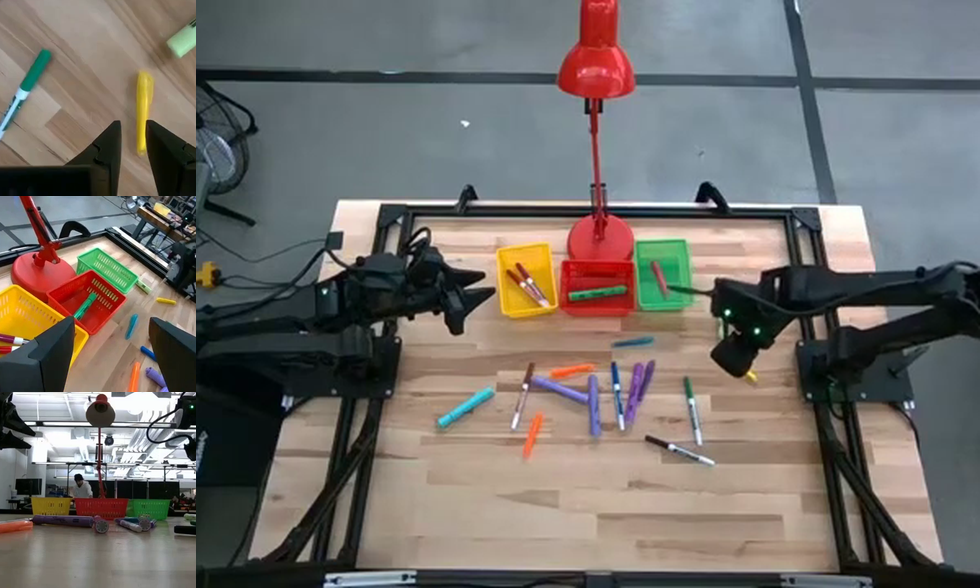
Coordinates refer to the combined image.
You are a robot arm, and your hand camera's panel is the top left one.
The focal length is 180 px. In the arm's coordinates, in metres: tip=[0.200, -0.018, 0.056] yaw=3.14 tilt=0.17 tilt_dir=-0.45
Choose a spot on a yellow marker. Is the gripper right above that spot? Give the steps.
Yellow marker: pixel (143, 109)
Where the gripper would land: (140, 96)
Gap right in the picture ≈ 0.004 m
Gap up in the picture ≈ -0.013 m
Picture right, in the arm's axes = (cos(yaw), sin(yaw)) = (cos(3.14), sin(3.14)) = (-1.000, 0.002)
Picture up, in the arm's axes = (-sin(yaw), cos(yaw)) = (-0.002, -1.000)
Move = gap right × picture right + gap up × picture up = 0.004 × (-1.000, 0.002) + (-0.013) × (-0.002, -1.000) = (-0.004, 0.013) m
Goal = tip + move = (0.200, -0.018) + (-0.004, 0.013) = (0.196, -0.005) m
Distance to move = √((-0.004)² + 0.013²) = 0.014 m
Lined up (within 0.02 m)? 0.014 < 0.02, so yes
